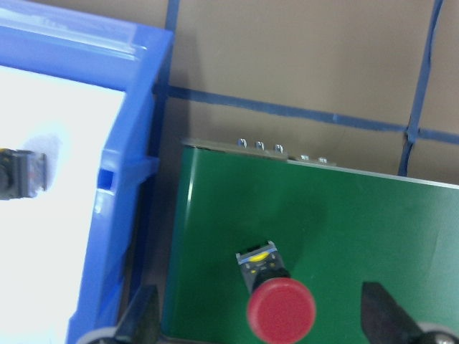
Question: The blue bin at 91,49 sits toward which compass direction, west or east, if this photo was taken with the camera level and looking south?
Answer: east

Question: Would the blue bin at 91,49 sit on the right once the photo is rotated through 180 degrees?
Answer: yes

